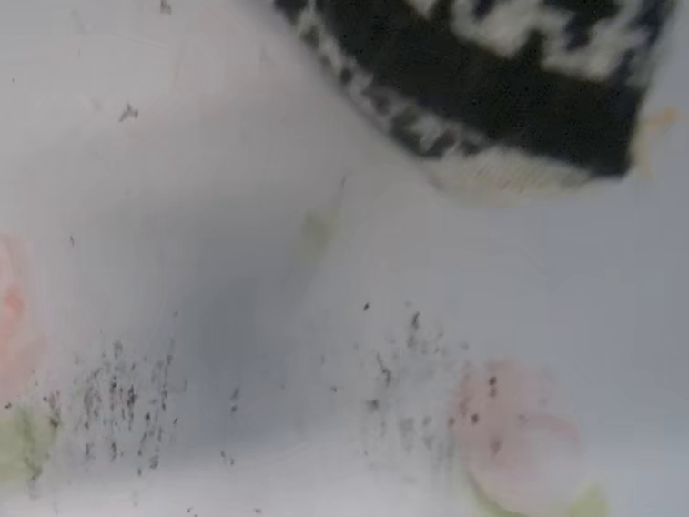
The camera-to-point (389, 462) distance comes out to 178 mm.
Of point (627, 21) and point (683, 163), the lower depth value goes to point (627, 21).
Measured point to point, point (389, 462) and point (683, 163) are 113 mm apart.
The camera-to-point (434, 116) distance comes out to 164 mm.
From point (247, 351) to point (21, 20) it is 112 mm.
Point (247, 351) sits 173 mm from the camera.
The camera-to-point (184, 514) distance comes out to 160 mm.
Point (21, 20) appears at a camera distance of 171 mm.
